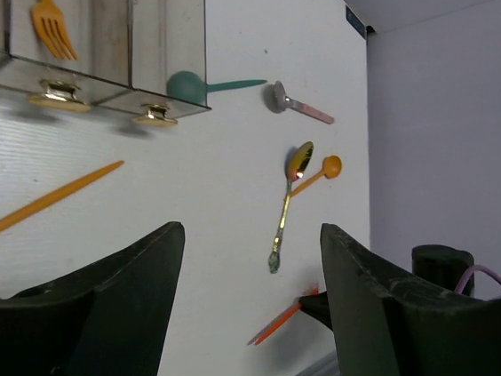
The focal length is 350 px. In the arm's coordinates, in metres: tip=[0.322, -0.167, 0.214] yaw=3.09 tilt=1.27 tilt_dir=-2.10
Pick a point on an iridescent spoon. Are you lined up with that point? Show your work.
Iridescent spoon: at (298, 162)
Where the gripper would land if lowered straight down: (39, 231)
Gap right in the image ~ 0.332 m
Gap up in the image ~ 0.105 m
Image right, in the arm's axes = (cos(yaw), sin(yaw)) = (cos(3.09), sin(3.09)) = (-0.999, 0.052)
Image up, in the arm's axes = (-sin(yaw), cos(yaw)) = (-0.052, -0.999)
Move = gap right * image right + gap up * image up = 0.332 * (-0.999, 0.052) + 0.105 * (-0.052, -0.999) = (-0.337, -0.088) m
Target = tip + move = (0.322, -0.167) + (-0.337, -0.088) = (-0.015, -0.255) m
Distance to move = sqrt((-0.337)**2 + (-0.088)**2) = 0.348 m
Lined up (within 0.02 m)? 0.348 >= 0.02, so no
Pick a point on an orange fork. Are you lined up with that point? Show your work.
Orange fork: at (48, 17)
Where the gripper would land if lowered straight down: (39, 231)
Gap right in the image ~ -0.012 m (as if seen from straight overhead; perspective puts the point's pixel right of the landing spot)
Gap up in the image ~ 0.165 m
Image right, in the arm's axes = (cos(yaw), sin(yaw)) = (cos(3.09), sin(3.09)) = (-0.999, 0.052)
Image up, in the arm's axes = (-sin(yaw), cos(yaw)) = (-0.052, -0.999)
Move = gap right * image right + gap up * image up = -0.012 * (-0.999, 0.052) + 0.165 * (-0.052, -0.999) = (0.003, -0.165) m
Target = tip + move = (0.322, -0.167) + (0.003, -0.165) = (0.325, -0.332) m
Distance to move = sqrt(0.003**2 + (-0.165)**2) = 0.165 m
Lined up (within 0.02 m)? 0.165 >= 0.02, so no
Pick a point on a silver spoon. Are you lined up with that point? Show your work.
Silver spoon: at (284, 103)
Where the gripper would land if lowered straight down: (39, 231)
Gap right in the image ~ 0.304 m
Gap up in the image ~ 0.190 m
Image right, in the arm's axes = (cos(yaw), sin(yaw)) = (cos(3.09), sin(3.09)) = (-0.999, 0.052)
Image up, in the arm's axes = (-sin(yaw), cos(yaw)) = (-0.052, -0.999)
Move = gap right * image right + gap up * image up = 0.304 * (-0.999, 0.052) + 0.190 * (-0.052, -0.999) = (-0.314, -0.174) m
Target = tip + move = (0.322, -0.167) + (-0.314, -0.174) = (0.008, -0.341) m
Distance to move = sqrt((-0.314)**2 + (-0.174)**2) = 0.359 m
Lined up (within 0.02 m)? 0.359 >= 0.02, so no
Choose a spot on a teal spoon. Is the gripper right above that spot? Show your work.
Teal spoon: at (186, 86)
Where the gripper would land if lowered straight down: (39, 231)
Gap right in the image ~ 0.118 m
Gap up in the image ~ 0.151 m
Image right, in the arm's axes = (cos(yaw), sin(yaw)) = (cos(3.09), sin(3.09)) = (-0.999, 0.052)
Image up, in the arm's axes = (-sin(yaw), cos(yaw)) = (-0.052, -0.999)
Move = gap right * image right + gap up * image up = 0.118 * (-0.999, 0.052) + 0.151 * (-0.052, -0.999) = (-0.126, -0.145) m
Target = tip + move = (0.322, -0.167) + (-0.126, -0.145) = (0.196, -0.312) m
Distance to move = sqrt((-0.126)**2 + (-0.145)**2) = 0.192 m
Lined up (within 0.02 m)? 0.192 >= 0.02, so no
